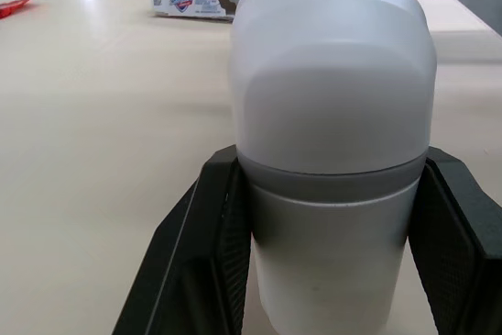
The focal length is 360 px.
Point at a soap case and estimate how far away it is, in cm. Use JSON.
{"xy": [331, 142], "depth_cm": 6.5}
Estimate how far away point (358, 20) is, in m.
0.07
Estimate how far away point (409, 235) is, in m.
0.09
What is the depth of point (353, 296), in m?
0.09
